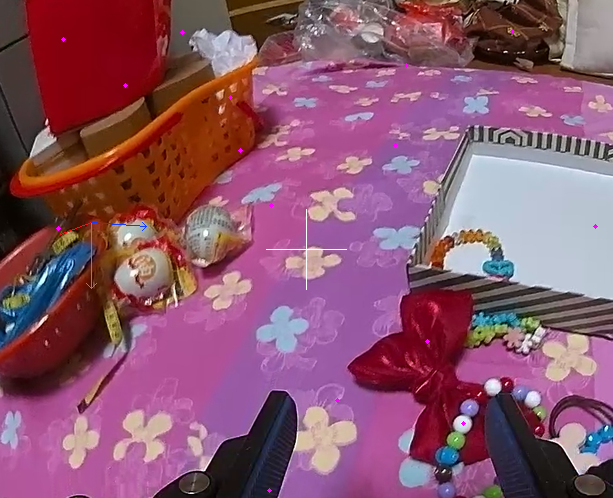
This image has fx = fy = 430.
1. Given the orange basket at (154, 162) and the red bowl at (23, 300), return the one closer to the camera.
red bowl
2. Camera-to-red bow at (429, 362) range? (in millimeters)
223
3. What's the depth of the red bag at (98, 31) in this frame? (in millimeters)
342
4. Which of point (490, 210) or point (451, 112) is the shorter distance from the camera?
point (490, 210)
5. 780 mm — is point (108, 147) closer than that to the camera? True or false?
true
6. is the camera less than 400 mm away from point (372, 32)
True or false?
false
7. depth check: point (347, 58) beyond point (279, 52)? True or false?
false
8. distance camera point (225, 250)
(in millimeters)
361
